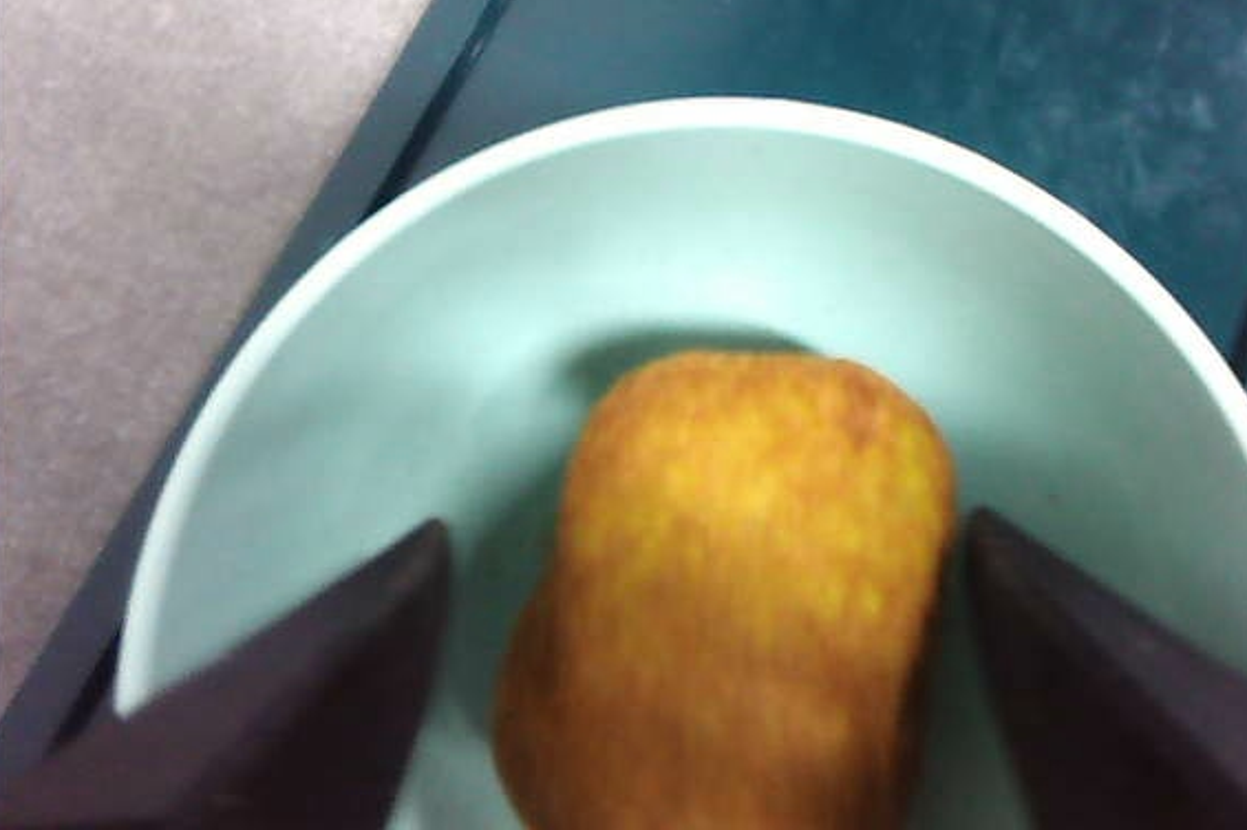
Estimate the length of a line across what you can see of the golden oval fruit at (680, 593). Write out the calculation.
Real span ≈ 4.4 cm
Edges: (548, 566), (922, 643)
Apparent span = √((922 − 548)² + (643 − 566)²) = 382 px
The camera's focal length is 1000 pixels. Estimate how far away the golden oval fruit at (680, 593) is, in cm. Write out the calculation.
Distance from the camera = focal length × real span ÷ apparent span = 1000 × 4.4 ÷ 382 = 11.5 cm
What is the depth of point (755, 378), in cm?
12.4
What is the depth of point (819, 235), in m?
0.136
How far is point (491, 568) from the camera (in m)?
0.153
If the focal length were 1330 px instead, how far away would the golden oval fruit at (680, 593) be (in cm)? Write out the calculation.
Distance from the camera = focal length × real span ÷ apparent span = 1330 × 4.4 ÷ 382 = 15.3 cm
